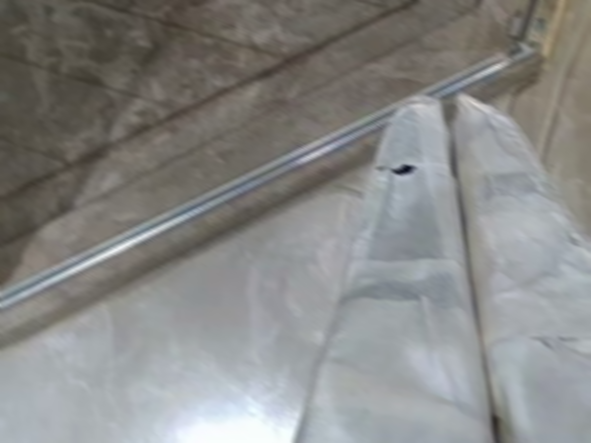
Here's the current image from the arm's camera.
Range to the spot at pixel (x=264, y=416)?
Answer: about 712 millimeters
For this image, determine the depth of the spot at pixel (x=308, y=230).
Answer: about 740 millimeters
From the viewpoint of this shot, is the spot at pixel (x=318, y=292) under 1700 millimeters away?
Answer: yes
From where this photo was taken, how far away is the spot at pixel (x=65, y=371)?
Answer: about 733 millimeters
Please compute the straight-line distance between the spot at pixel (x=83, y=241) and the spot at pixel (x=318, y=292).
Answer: about 203 millimeters
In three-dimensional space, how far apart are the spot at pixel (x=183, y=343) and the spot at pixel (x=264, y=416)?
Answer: about 91 millimeters
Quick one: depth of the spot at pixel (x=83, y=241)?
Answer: about 737 millimeters
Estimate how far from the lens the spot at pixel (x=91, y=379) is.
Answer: about 730 millimeters
